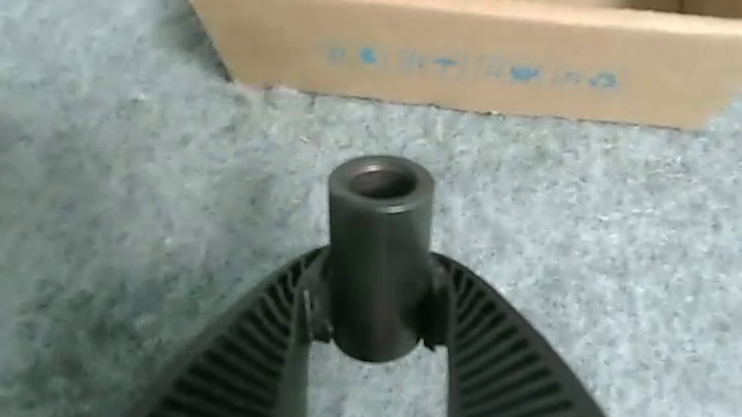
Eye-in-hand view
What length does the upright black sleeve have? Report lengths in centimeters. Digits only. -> 4.1
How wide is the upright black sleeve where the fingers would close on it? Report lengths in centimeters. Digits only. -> 2.0
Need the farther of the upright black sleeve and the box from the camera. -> box
